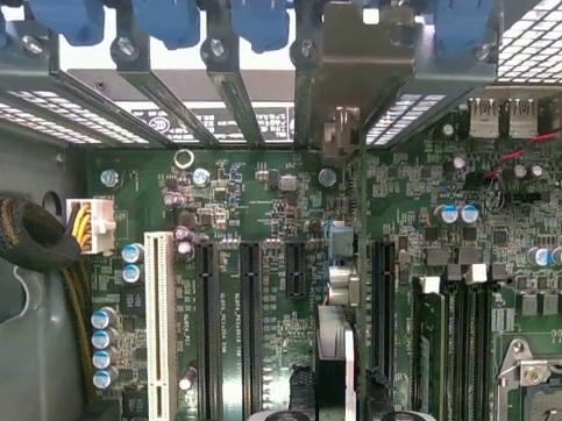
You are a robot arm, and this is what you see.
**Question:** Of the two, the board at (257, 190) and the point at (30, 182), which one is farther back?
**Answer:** The board at (257, 190)

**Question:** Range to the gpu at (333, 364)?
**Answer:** 13.1 cm

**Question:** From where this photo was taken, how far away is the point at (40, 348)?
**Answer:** 18.7 cm

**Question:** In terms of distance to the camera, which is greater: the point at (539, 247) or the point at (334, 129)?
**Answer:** The point at (539, 247)

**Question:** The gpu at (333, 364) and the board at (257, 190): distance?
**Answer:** 10.4 cm

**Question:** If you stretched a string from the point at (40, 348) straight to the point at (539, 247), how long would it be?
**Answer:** 22.6 cm

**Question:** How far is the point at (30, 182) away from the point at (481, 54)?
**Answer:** 16.6 cm

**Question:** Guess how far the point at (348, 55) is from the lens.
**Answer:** 10.6 cm

